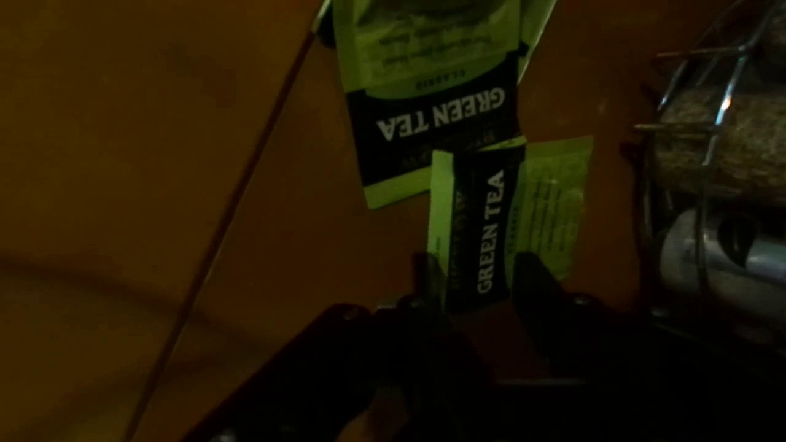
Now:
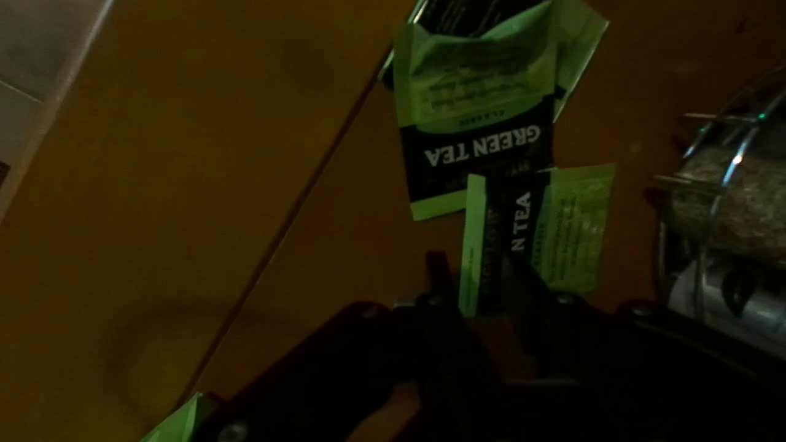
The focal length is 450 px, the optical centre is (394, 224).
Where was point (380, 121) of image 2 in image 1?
[325, 88]
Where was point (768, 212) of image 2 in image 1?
[770, 147]
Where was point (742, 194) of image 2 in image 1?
[737, 133]
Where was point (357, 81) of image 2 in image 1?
[289, 38]
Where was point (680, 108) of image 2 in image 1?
[648, 52]
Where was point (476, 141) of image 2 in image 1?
[436, 108]
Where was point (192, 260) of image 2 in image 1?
[100, 291]
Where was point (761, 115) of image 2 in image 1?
[749, 42]
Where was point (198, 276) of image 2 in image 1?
[111, 311]
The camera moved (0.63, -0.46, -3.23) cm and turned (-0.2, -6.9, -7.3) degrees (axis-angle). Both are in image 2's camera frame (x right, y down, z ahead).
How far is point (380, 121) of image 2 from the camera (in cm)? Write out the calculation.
Same point in image 1: (325, 88)
Lens distortion: small
Without the rotation = (325, 88) rotated by (0.2, 6.9, 7.3) degrees = (397, 83)
Shift in y = 83 - 121 = -38 px
Pixels from centre = 83 - 224 = -141 px
Depth = (focal length × move down - pixels from centre × move ahead) / shift = (450 × (-0.46) - (-141) × (-3.23)) / (-38) = (-207 - 455.43) / (-38) = -662.43 / (-38) = 17.4 cm
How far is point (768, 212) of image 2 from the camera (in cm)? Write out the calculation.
Same point in image 1: (770, 147)
Lens distortion: small
Without the rotation = (770, 147) rotated by (0.2, 6.9, 7.3) degrees = (881, 194)
Shift in x = 881 - 768 = 113 px
Pixels from centre = 881 - 394 = 487 px
Depth = (focal length × move right - pixels from centre × move ahead) / shift = (450 × 0.63 - 487 × (-3.23)) / 113 = (283.5 - (-1573.01)) / 113 = 1856.51 / 113 = 16.4 cm
